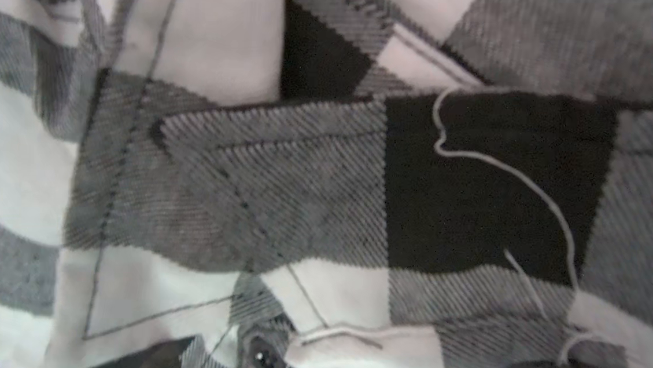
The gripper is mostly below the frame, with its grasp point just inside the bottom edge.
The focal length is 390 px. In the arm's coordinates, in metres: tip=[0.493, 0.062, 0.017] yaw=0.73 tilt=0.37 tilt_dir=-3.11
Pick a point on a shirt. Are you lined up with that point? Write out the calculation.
Shirt: at (401, 99)
Where the gripper would land: (362, 365)
Error right in the image ≈ 0.009 m
Error up in the image ≈ 0.061 m
Image right, in the arm's axes = (cos(yaw), sin(yaw)) = (cos(0.73), sin(0.73)) = (0.745, 0.667)
Image up, in the arm's axes = (-sin(yaw), cos(yaw)) = (-0.667, 0.745)
Move = error right × image right + error up × image up = 0.009 × (0.745, 0.667) + 0.061 × (-0.667, 0.745) = (-0.034, 0.051) m
Target = tip + move = (0.493, 0.062) + (-0.034, 0.051) = (0.459, 0.113) m
Distance to move = √((-0.034)² + 0.051²) = 0.061 m
Lined up (within 0.02 m)? 0.061 ≥ 0.02, so no
